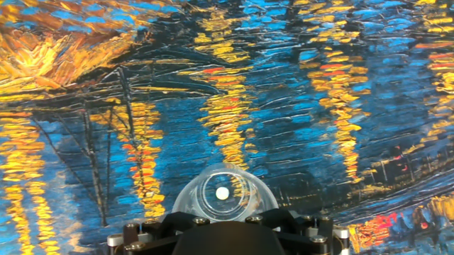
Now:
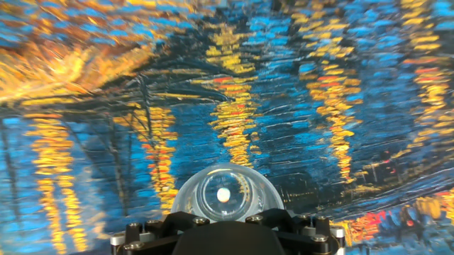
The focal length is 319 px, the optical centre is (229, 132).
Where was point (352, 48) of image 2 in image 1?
[358, 32]
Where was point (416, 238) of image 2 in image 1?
[431, 242]
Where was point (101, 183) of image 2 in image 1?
[76, 189]
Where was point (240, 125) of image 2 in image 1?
[234, 121]
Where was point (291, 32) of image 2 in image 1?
[290, 15]
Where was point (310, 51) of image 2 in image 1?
[311, 36]
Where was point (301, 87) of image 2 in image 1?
[301, 77]
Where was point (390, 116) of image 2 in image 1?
[401, 107]
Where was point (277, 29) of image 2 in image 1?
[274, 12]
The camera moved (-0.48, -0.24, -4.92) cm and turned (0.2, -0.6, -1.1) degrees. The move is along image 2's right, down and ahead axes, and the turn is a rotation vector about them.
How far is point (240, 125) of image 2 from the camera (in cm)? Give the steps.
Same point in image 1: (234, 121)
Lens distortion: small
Without the rotation = (234, 121) rotated by (-0.2, 0.6, 1.1) degrees = (238, 122)
Disparity in y = 122 - 125 = -3 px, too small to triangulate
Depth ≈ 44.7 cm
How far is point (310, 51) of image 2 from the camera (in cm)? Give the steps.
Same point in image 1: (311, 36)
Lens distortion: small
Without the rotation = (311, 36) rotated by (-0.2, 0.6, 1.1) degrees = (316, 39)
Disparity in y = 39 - 51 = -12 px
Pixels from centre = 39 - 132 = -93 px
Depth = (focal length · move down - pixels from centre · move ahead) / disparity = (319 · (-0.24) - (-93) · (-4.92)) / (-12) = (-76.56 - 457.56) / (-12) = -534.12 / (-12) = 44.5 cm
